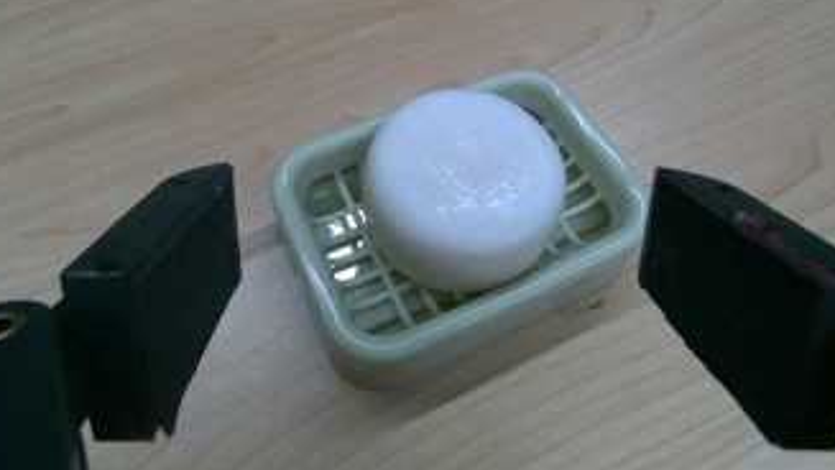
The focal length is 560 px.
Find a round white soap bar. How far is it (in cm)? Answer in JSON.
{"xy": [463, 172], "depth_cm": 17.3}
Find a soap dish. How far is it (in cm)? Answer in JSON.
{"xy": [399, 328], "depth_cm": 18.2}
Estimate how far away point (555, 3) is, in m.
0.29
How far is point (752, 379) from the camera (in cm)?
7.4
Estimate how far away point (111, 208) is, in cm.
22.0
